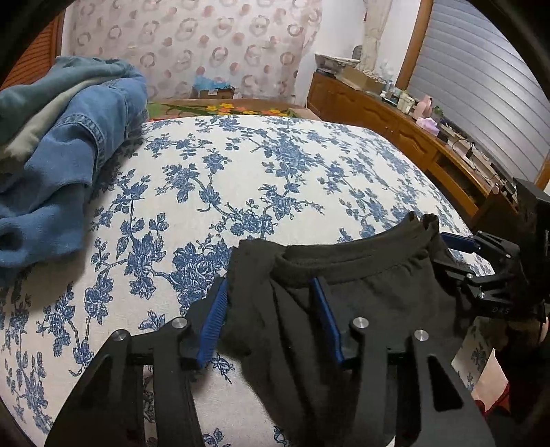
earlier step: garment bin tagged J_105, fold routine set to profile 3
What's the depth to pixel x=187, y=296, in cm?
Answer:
11.9 cm
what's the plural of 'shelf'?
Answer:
The plural of 'shelf' is 'shelves'.
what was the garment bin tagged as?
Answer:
J_105
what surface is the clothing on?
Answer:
It's on a flat surface covered with a white cloth with a blue floral print.
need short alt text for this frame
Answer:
Robot grippers handling a dark garment on a floral-covered surface.
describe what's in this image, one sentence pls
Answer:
A black gripper with blue strips on its fingers is at a dark garment on a blue-and-white floral cloth, with a pile of folded clothes including denim on the left and a second robot arm on the right.
